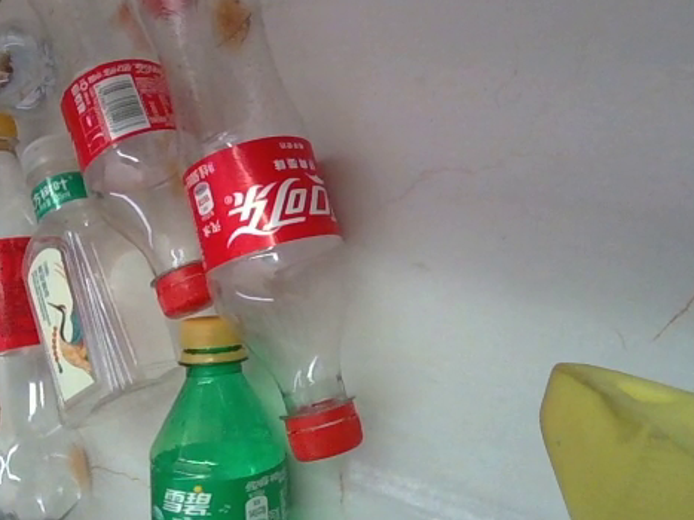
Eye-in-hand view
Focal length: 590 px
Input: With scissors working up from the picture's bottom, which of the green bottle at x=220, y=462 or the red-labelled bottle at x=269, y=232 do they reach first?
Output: the green bottle
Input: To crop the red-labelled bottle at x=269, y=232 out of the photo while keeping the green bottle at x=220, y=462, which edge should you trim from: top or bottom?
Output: top
